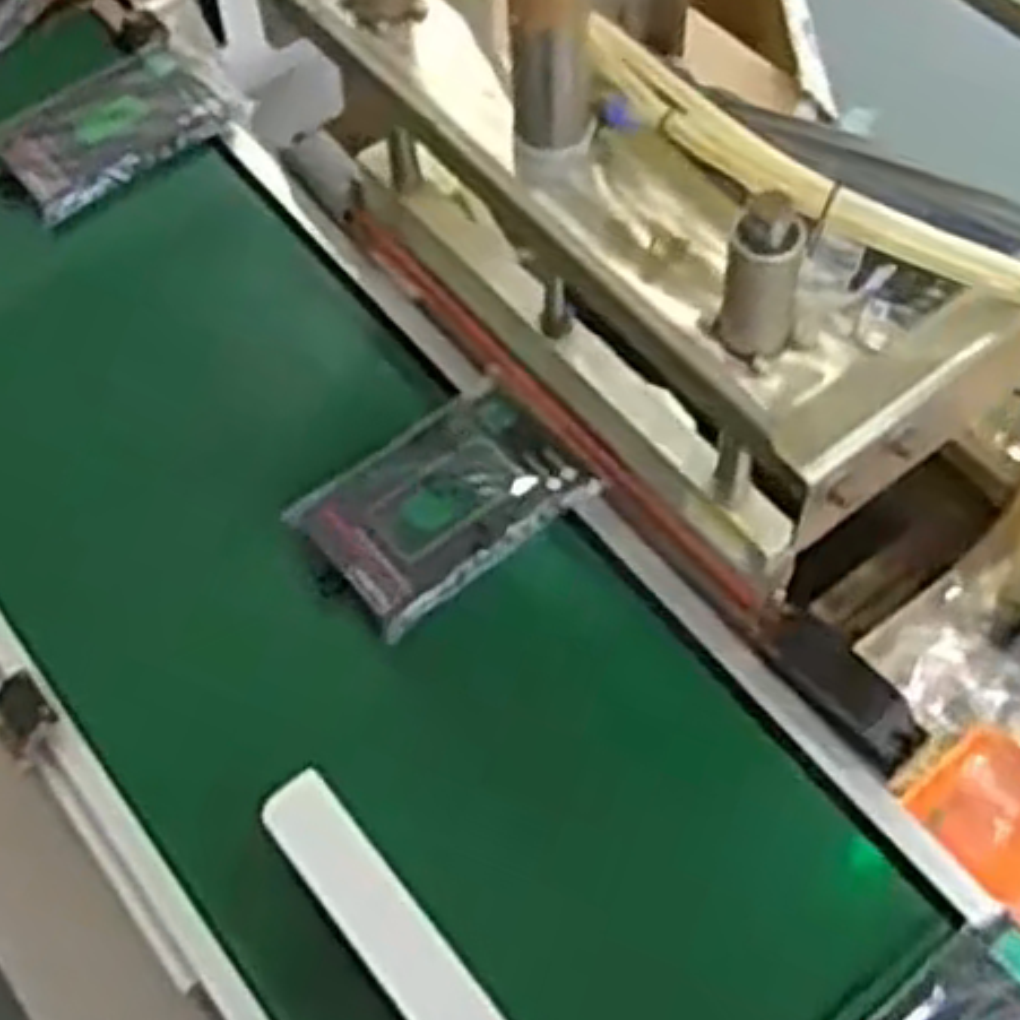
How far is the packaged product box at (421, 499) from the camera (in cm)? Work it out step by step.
Edges: (336, 579), (539, 426)
Real size ≈ 13.5 cm
Size in pixels = sqrt((539 - 336)^2 + (579 - 426)^2) = 254 px
Focal length ≈ 1550 px
Depth = focal length * real size / size in pixels = 1550 * 13.5 / 254 = 82.4 cm
